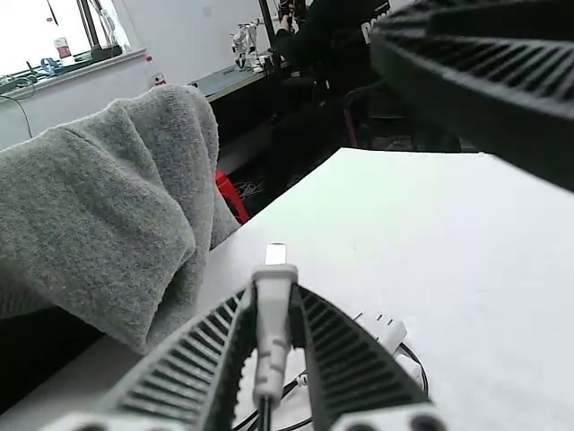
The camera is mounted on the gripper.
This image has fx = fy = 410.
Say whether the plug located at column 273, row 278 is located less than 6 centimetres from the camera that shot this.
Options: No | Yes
No
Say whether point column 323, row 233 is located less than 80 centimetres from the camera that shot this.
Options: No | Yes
Yes
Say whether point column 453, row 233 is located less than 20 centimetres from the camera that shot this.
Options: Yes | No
No
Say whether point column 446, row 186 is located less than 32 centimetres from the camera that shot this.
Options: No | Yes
No
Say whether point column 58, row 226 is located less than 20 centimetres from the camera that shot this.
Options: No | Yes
No
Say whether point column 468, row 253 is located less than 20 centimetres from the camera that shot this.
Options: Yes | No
No
